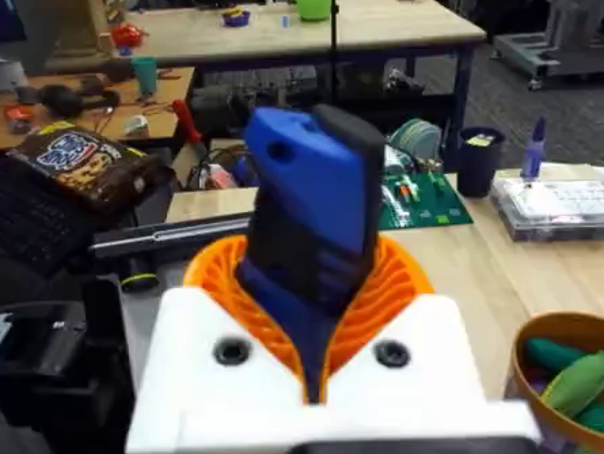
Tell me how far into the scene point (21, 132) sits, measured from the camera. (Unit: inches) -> It's 57 inches away.
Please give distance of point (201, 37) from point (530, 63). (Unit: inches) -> Just about 103 inches.
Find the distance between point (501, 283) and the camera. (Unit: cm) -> Around 67 centimeters.
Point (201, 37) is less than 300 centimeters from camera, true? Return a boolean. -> true
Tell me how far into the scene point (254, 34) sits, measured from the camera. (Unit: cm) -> Around 232 centimeters.
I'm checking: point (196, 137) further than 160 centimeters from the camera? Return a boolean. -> false
